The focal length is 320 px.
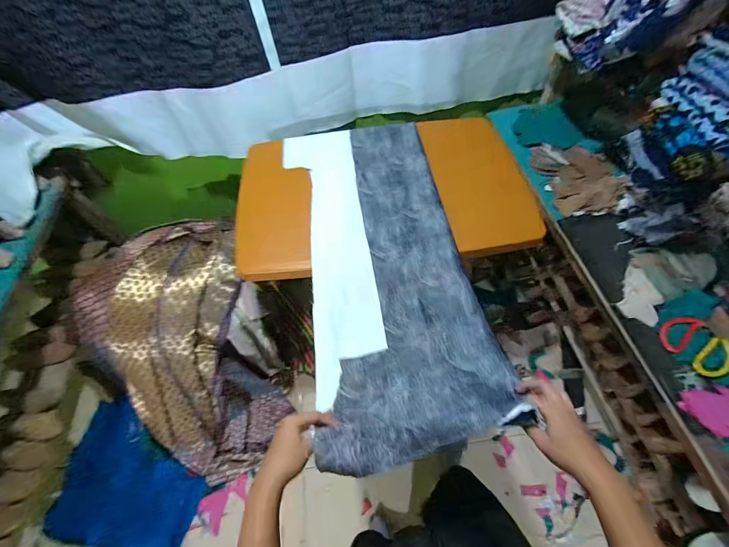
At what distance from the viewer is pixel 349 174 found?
34.47 inches

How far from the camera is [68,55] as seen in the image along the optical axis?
879 millimetres

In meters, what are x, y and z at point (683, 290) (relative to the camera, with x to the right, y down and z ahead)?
(0.719, 0.038, 0.709)

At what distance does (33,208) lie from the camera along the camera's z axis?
0.994 m

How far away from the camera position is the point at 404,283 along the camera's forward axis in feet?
2.236

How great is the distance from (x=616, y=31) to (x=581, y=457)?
0.852m

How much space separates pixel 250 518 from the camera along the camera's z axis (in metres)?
0.362

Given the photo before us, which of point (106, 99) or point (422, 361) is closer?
point (422, 361)

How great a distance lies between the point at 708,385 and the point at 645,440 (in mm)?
260

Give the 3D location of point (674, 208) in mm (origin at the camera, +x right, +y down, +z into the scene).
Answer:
(767, -159, 780)

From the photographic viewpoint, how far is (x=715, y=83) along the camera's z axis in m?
0.582

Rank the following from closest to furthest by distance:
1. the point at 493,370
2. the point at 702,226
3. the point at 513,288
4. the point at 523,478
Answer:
the point at 493,370 < the point at 702,226 < the point at 523,478 < the point at 513,288

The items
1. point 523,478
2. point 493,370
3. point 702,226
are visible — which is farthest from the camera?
point 523,478

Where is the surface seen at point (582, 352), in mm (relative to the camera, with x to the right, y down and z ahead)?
(761, 275, 1098)

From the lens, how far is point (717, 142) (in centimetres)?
55.1

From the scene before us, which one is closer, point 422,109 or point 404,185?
point 404,185

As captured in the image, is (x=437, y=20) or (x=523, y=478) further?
(x=523, y=478)

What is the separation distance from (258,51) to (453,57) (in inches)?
24.06

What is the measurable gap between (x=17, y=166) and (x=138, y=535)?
1274 mm

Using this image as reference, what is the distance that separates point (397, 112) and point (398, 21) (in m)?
0.282

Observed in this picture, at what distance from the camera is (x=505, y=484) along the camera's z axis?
1112mm

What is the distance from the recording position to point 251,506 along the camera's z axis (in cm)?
36.9

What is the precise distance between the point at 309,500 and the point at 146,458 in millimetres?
642
